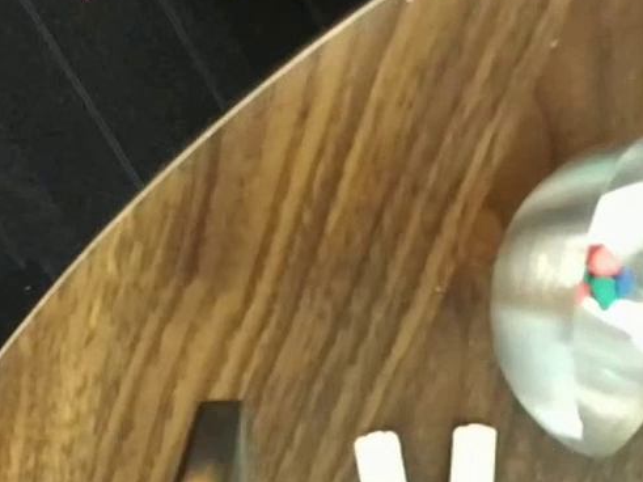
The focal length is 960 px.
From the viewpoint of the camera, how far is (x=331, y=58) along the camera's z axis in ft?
0.693

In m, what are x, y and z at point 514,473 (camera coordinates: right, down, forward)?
(0.048, 0.058, 0.235)

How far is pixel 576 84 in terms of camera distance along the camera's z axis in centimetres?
21.7

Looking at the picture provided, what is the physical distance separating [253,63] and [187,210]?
0.989 m

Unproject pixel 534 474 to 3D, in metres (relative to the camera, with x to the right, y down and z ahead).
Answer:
(0.053, 0.058, 0.236)

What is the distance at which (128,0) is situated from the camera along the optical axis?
3.793 ft

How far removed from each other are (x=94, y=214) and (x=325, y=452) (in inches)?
40.08

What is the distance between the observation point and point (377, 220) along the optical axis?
0.219m

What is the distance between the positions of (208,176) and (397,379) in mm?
65

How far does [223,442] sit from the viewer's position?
0.137 m

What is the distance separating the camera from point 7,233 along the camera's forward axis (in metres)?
1.199

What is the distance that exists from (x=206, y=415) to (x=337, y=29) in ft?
0.324

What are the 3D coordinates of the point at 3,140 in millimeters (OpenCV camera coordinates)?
(-385, -120, 1179)

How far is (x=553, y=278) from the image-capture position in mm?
173

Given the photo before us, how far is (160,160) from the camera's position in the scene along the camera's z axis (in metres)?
1.199

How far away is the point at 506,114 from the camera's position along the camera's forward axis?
21.7 cm

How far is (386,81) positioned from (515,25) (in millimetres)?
30

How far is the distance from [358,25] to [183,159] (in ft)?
0.155
